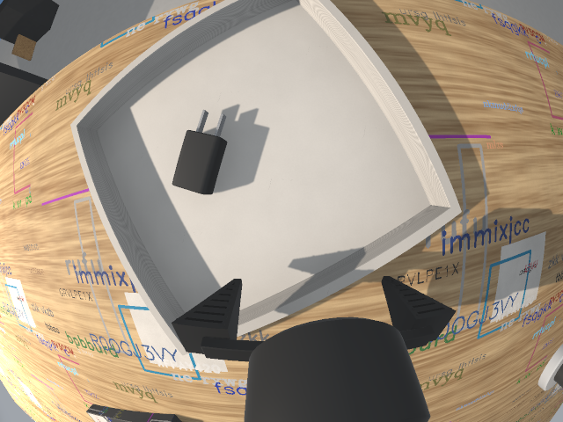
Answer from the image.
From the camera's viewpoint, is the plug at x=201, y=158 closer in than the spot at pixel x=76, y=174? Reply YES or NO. YES
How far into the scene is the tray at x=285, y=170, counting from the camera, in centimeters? It's about 14.6 centimeters away.
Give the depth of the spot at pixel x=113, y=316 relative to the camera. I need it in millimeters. Somewhere near 170 millimeters.
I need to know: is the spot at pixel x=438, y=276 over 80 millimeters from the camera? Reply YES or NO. YES
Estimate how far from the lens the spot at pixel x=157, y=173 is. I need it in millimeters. 152 millimeters, roughly.
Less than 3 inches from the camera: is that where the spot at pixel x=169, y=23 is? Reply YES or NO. NO
